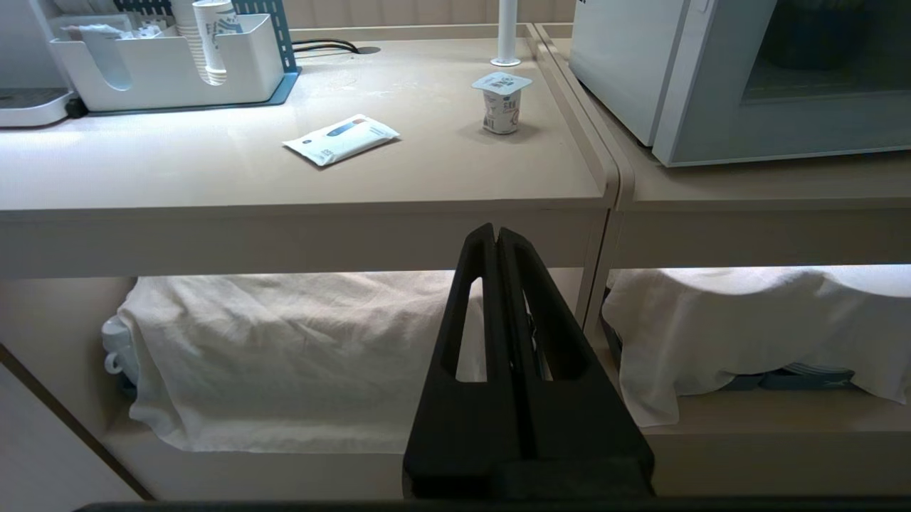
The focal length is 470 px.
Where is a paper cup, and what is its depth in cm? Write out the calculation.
Location: (501, 118)
Edges: (501, 134), (502, 95)
Apparent size = √((502 − 501)² + (134 − 95)²) = 39 px
Real size ≈ 4.9 cm
Distance = focal length × real size / apparent size = 470 × 4.9 / 39 = 59.1 cm
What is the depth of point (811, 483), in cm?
92.5
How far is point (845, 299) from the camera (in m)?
0.737
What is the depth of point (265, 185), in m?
0.522
